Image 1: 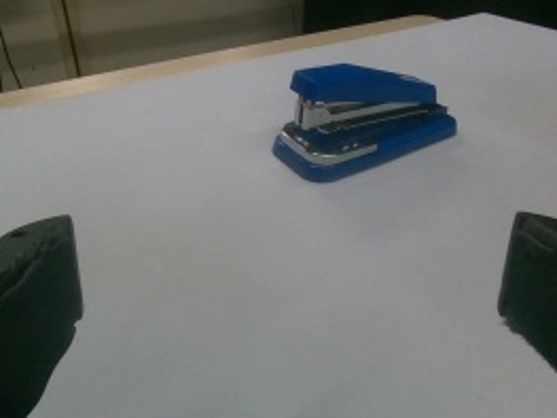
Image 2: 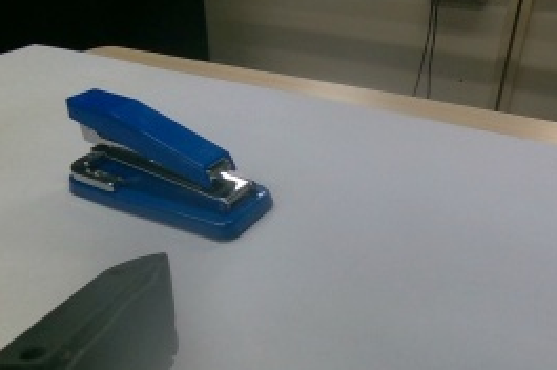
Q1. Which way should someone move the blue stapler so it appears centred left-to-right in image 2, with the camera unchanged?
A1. Right

